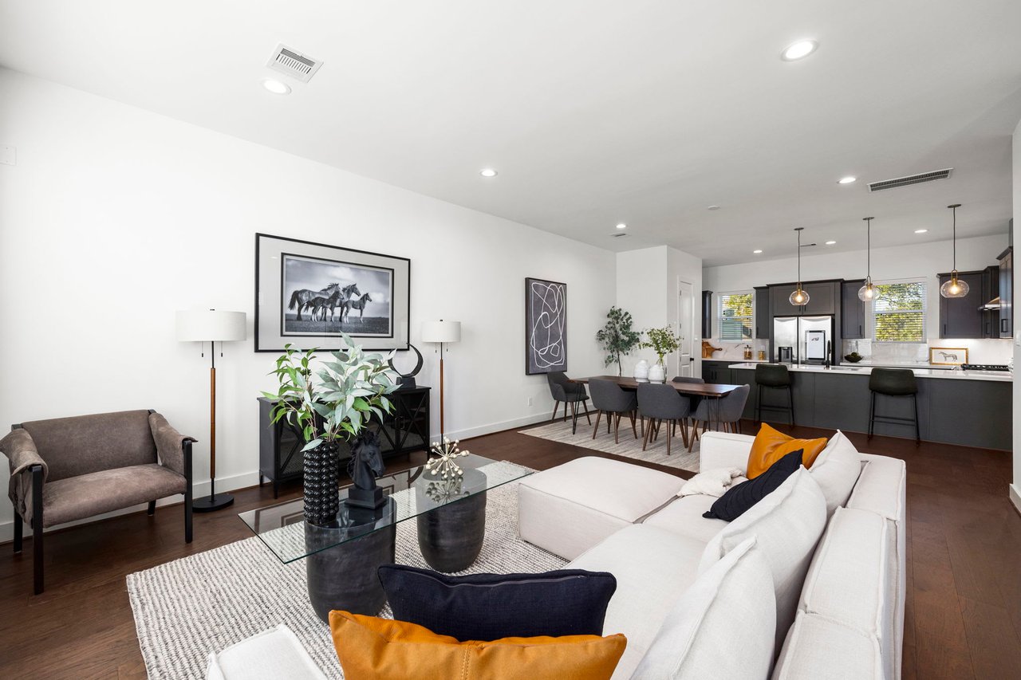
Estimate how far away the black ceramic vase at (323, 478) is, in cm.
192.7
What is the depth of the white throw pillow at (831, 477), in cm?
183.8
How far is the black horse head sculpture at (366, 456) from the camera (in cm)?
204.7
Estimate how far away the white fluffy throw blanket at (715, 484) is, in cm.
238.9
